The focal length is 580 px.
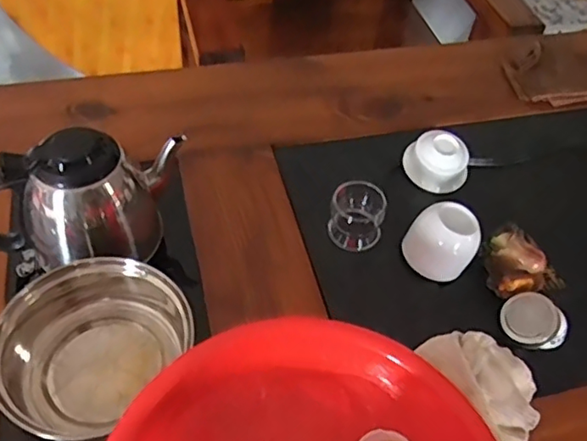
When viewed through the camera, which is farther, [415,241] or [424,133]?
[424,133]

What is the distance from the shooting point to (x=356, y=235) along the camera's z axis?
650mm

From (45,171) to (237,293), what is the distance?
0.736ft

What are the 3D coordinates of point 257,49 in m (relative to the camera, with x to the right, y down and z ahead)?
(-0.100, -0.472, 1.590)

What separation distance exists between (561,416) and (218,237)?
0.394 metres

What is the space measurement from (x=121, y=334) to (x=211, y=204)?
199 millimetres

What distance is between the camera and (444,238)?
62.6 cm

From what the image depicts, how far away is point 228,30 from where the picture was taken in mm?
1060

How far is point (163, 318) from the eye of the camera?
55.4 cm

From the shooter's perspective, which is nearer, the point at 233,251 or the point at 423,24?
the point at 233,251

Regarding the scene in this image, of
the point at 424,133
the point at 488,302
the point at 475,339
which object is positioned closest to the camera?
the point at 475,339

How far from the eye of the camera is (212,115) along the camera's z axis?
0.805 m

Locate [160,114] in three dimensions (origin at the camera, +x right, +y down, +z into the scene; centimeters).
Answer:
(-18.3, -14.5, 79.1)

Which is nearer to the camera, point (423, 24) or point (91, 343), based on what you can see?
point (91, 343)

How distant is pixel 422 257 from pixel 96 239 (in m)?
0.349

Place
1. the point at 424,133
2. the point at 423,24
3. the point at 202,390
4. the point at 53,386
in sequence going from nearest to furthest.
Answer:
1. the point at 202,390
2. the point at 53,386
3. the point at 424,133
4. the point at 423,24

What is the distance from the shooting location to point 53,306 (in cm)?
47.9

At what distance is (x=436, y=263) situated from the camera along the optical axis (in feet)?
2.099

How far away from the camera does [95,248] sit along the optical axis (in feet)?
1.883

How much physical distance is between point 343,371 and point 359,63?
0.511m

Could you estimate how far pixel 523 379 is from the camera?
560 millimetres

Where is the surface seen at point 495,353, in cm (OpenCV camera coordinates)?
(20.1, 13.2, 57.2)
